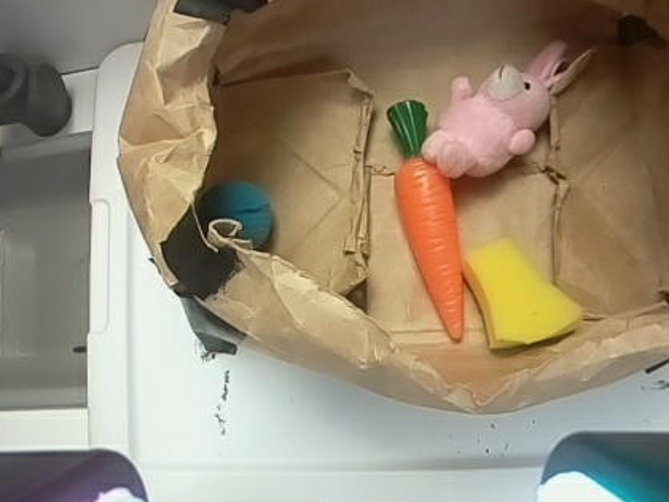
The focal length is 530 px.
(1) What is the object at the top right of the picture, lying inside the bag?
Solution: A stuffed toy rabbit
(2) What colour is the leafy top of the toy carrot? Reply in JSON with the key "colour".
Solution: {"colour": "green"}
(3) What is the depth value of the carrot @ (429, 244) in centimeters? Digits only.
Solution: 27.3
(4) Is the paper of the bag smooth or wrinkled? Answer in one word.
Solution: Wrinkled
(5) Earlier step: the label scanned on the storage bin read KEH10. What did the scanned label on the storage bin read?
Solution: KEH10
